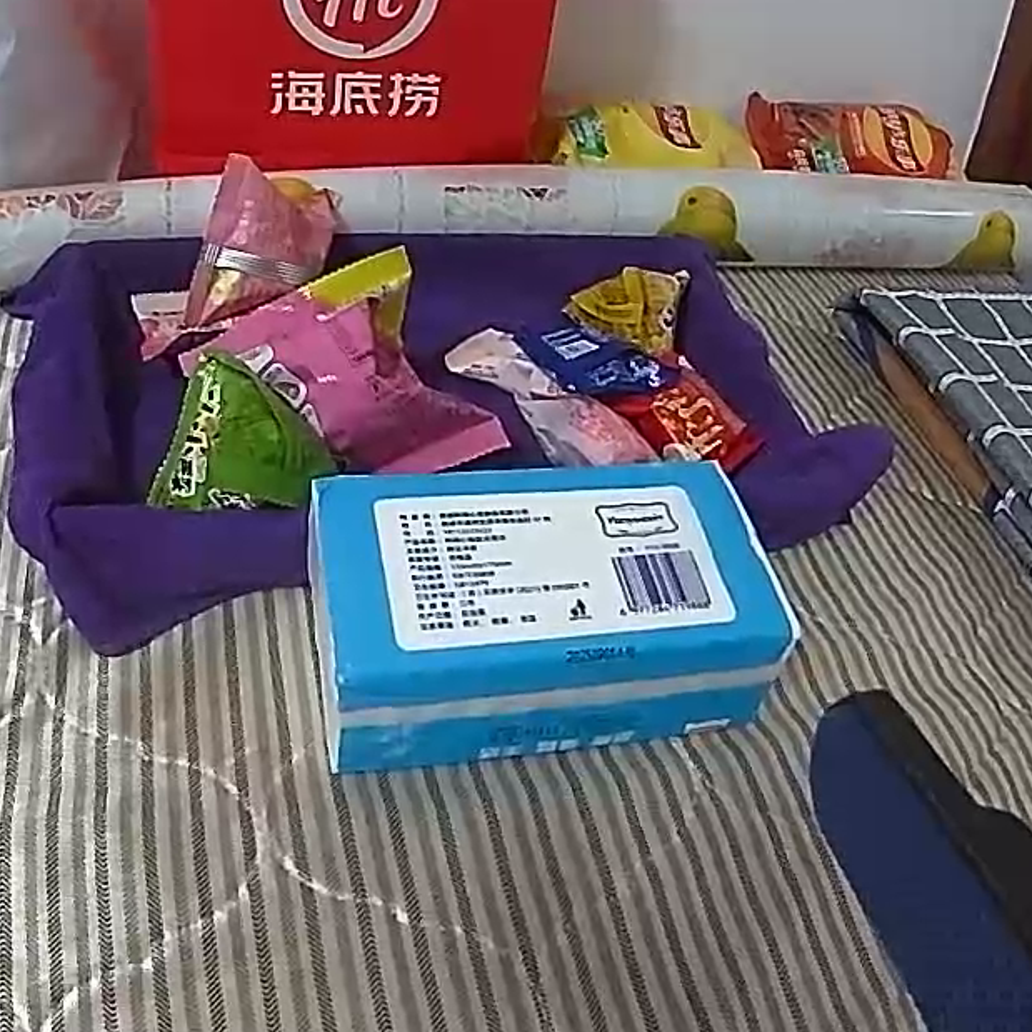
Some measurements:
1. Would the centre of the photo get closer to the green packet at (237, 452) if the green packet at (237, 452) were nudged slightly rightward?
yes
2. Swinging the camera right or left would put the purple cloth at (127, 566) closer to the centre of view. Which is it?
left
3. To set a cup down right next to the green packet at (237, 452), which side of the image should it go on, right or left?
left
